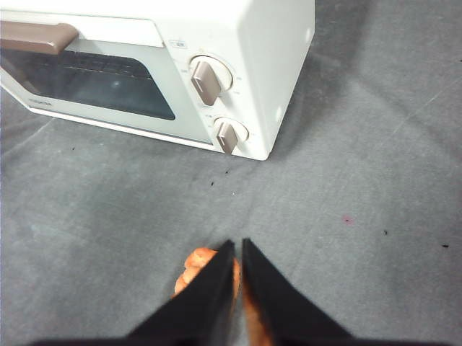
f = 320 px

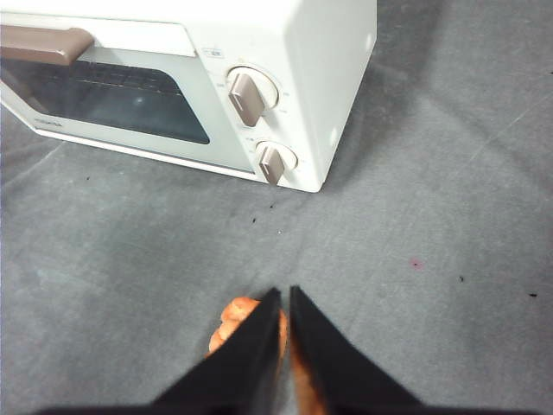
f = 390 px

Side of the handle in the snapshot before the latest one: left.
